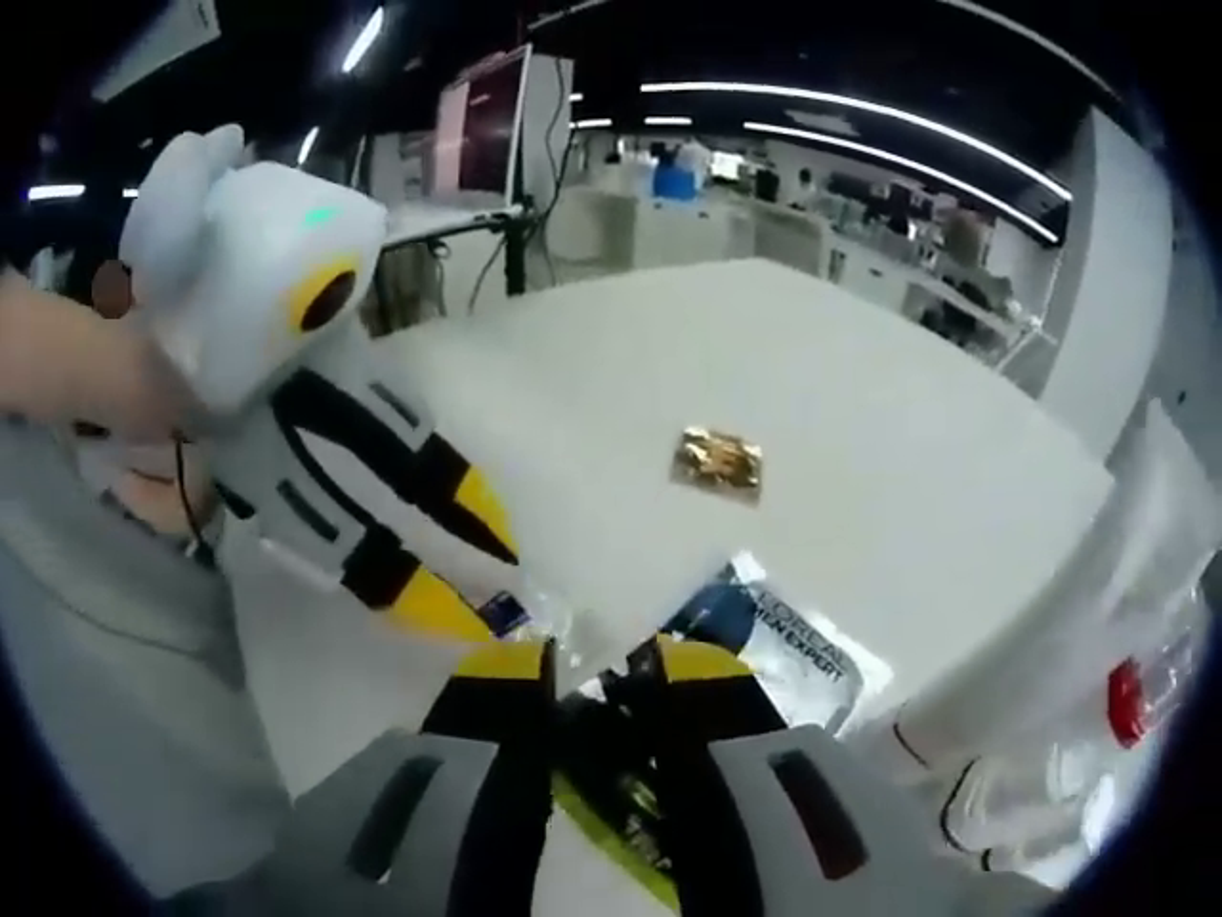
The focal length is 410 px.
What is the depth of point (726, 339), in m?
0.470
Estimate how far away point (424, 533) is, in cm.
22.5
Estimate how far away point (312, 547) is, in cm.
10.6
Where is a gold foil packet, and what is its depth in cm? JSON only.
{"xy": [718, 463], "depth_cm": 28.6}
